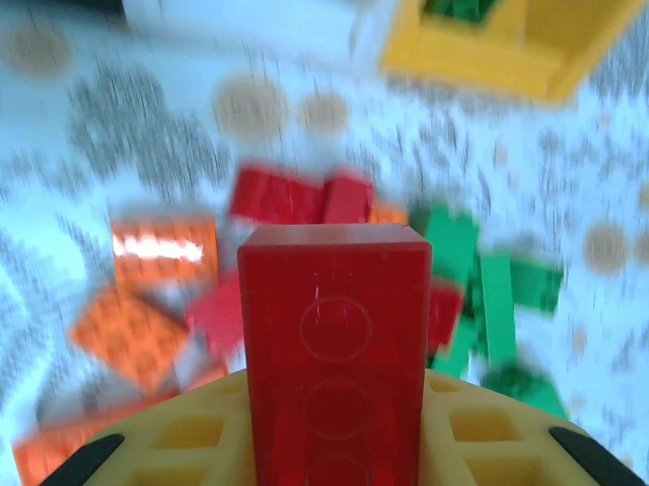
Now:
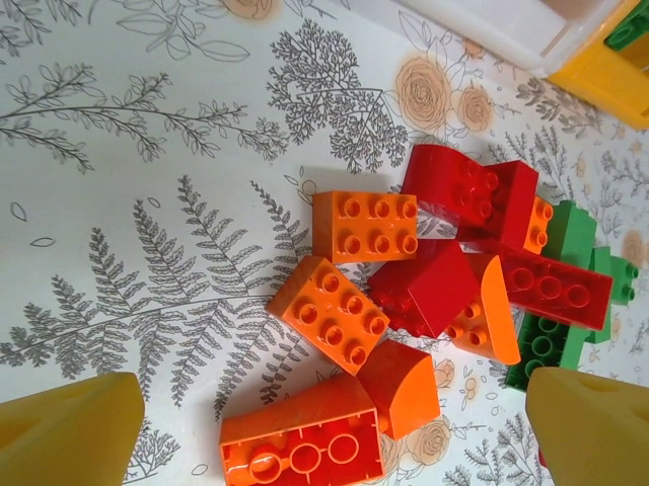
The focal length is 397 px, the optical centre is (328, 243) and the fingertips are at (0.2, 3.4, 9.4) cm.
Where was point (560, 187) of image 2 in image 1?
[464, 185]
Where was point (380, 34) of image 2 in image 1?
[193, 67]
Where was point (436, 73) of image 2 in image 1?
[265, 85]
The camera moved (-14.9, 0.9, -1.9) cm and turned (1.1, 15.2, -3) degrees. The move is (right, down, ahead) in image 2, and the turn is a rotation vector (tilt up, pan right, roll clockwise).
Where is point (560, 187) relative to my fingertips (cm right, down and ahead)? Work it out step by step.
In image 1: (464, 185)
Lens distortion: small
Without the rotation = (464, 185) rotated by (-1.1, -15.2, 3) degrees = (356, 200)
Shift in x = 356 - 560 = -204 px
Pixels from centre = 356 - 328 = 28 px
Depth = (focal length * move right - pixels from centre * move ahead) / shift = (397 * (-14.9) - 28 * (-1.9)) / (-204) = (-5915.3 - (-53.2)) / (-204) = -5862.1 / (-204) = 28.7 cm
Right of the camera ≈ 17.0 cm
Down from the camera ≈ -4.1 cm
Offset = (right, down, depth) - fingertips = (17.0, -4.1, 28.7) - (0.2, 3.4, 9.4) = (16.8, -7.5, 19.3) cm
Between the fingers? no
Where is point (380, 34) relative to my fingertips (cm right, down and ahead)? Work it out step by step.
In image 1: (193, 67)
Lens distortion: small
Without the rotation = (193, 67) rotated by (-1.1, -15.2, 3) degrees = (74, 42)
Shift in x = 74 - 380 = -306 px
Pixels from centre = 74 - 328 = -254 px
Depth = (focal length * move right - pixels from centre * move ahead) / shift = (397 * (-14.9) - (-254) * (-1.9)) / (-306) = (-5915.3 - 482.6) / (-306) = -6397.9 / (-306) = 20.9 cm
Right of the camera = (x - centre x) * depth / focal length = (380 - 328) * 20.9 / 397 = 2.7 cm
Down from the camera = (y - centre y) * depth / focal length = (34 - 243) * 20.9 / 397 = -11.0 cm
Offset = (right, down, depth) - fingertips = (2.7, -11.0, 20.9) - (0.2, 3.4, 9.4) = (2.5, -14.4, 11.5) cm
Between the fingers? no
